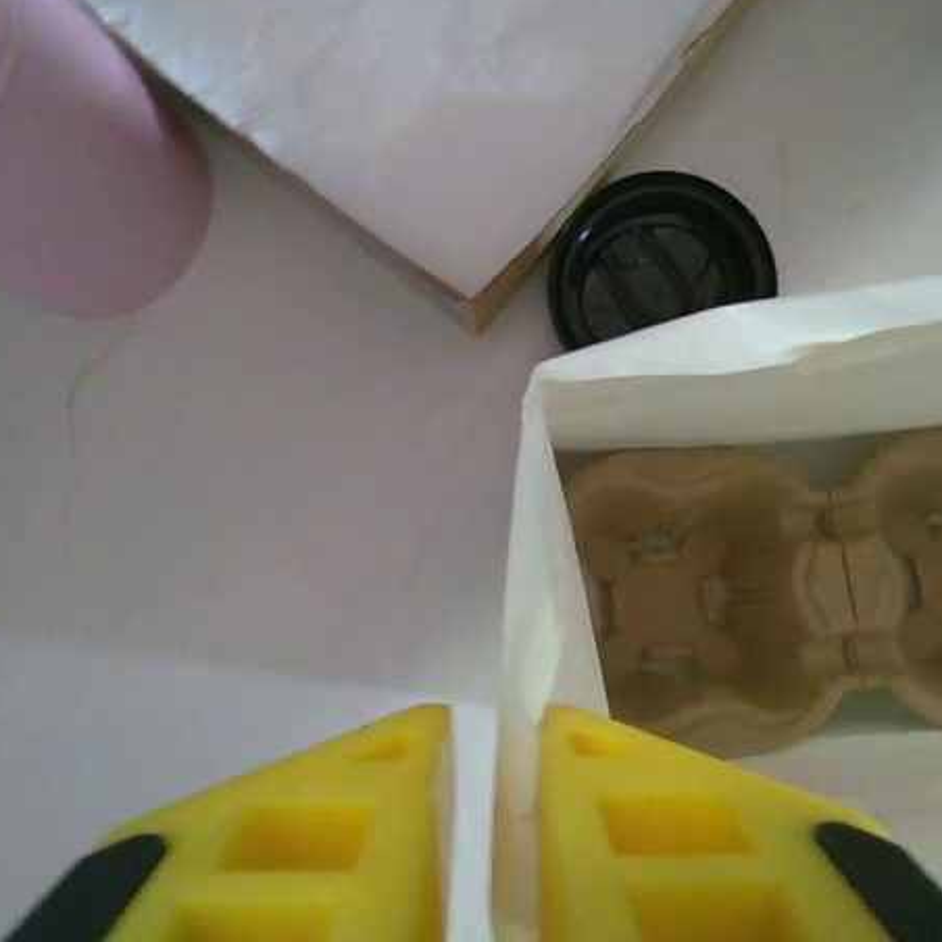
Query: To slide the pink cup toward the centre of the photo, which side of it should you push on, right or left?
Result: left
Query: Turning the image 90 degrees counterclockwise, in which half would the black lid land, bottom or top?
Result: top
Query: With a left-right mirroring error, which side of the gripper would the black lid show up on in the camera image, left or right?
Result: left
